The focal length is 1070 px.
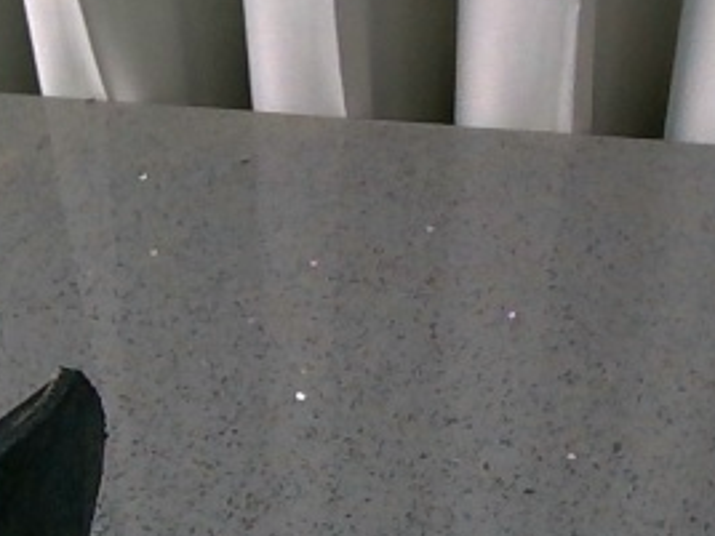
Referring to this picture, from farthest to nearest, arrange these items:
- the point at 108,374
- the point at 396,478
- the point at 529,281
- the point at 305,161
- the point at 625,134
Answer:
the point at 625,134 → the point at 305,161 → the point at 529,281 → the point at 108,374 → the point at 396,478

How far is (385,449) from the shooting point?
0.435 metres

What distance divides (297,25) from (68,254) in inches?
7.72

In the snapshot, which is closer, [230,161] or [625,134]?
[230,161]

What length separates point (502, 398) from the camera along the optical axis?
1.505ft

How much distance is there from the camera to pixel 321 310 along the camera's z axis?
0.510 metres

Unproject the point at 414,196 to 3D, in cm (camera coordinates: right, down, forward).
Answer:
(3.2, -4.1, 59.2)

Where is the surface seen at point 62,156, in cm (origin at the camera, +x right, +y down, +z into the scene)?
(-17.3, -6.7, 63.6)

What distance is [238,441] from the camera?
44.2 cm

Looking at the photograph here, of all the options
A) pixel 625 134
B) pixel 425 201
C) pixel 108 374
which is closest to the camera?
pixel 108 374

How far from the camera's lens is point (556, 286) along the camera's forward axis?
52.3 centimetres

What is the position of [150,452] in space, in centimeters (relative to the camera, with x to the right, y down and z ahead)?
(-8.2, 7.3, 43.8)

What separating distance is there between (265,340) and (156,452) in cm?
7.9

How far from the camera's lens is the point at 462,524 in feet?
1.324

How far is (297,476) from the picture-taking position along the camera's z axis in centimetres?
42.4

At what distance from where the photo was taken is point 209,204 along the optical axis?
0.591 metres

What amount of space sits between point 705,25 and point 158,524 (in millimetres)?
411

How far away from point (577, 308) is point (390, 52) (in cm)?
24.1

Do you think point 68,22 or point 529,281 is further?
point 68,22

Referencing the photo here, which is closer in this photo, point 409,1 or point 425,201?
point 425,201

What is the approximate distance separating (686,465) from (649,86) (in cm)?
30.6

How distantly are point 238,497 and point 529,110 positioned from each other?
33.4 centimetres

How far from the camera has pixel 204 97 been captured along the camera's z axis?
2.386 feet
